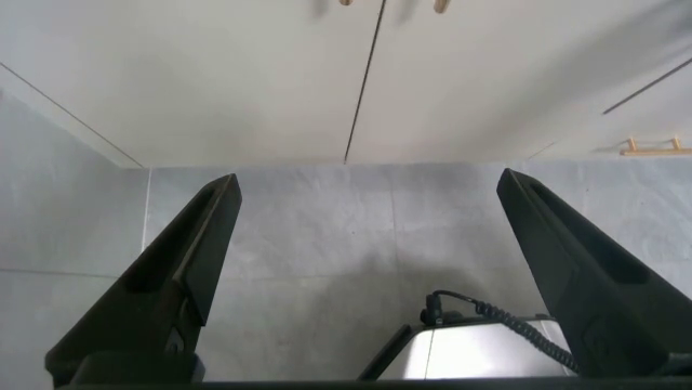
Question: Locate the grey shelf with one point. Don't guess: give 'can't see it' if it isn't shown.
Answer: can't see it

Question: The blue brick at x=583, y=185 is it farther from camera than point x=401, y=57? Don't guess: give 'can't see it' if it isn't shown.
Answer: can't see it

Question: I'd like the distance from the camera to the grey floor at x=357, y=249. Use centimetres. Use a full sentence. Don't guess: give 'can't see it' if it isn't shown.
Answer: The grey floor at x=357, y=249 is at a depth of 77.4 centimeters.

